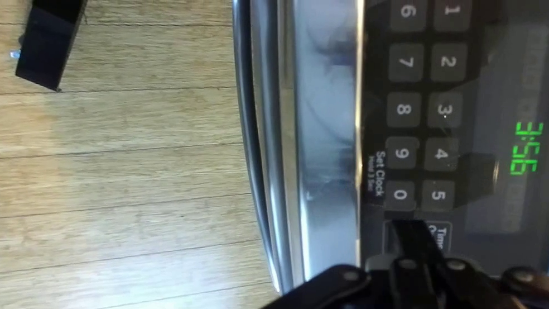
Would the button @ <404, 52> make it through a 0.025 metres-wide passage? True or false?
True.
Would the green clock display @ <526, 148> make it through a 0.03 metres-wide passage? True or false?
True.
Whats the length of the green clock display @ <526, 148>
[meters]
0.023 metres.
What's the distance to the button @ <404, 52> from the camera position? [meters]
0.166 metres.
